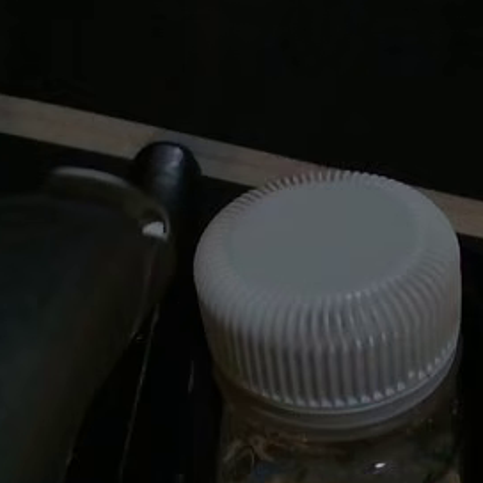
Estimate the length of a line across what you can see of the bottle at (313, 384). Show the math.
Physical size ≈ 2.4 cm
Edge pixels: (220, 390), (456, 376)
Size in the image = √((456 - 220)² + (390 - 376)²) = 236 px
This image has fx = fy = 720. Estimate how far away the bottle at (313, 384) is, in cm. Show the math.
Distance = focal length · physical size / size in the image = 720 · 2.4 / 236 = 7.3 cm
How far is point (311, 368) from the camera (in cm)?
6.8
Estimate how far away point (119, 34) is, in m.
0.605
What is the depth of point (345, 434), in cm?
7.0
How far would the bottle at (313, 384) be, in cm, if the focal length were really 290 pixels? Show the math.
Distance = focal length · physical size / size in the image = 290 · 2.4 / 236 = 2.9 cm
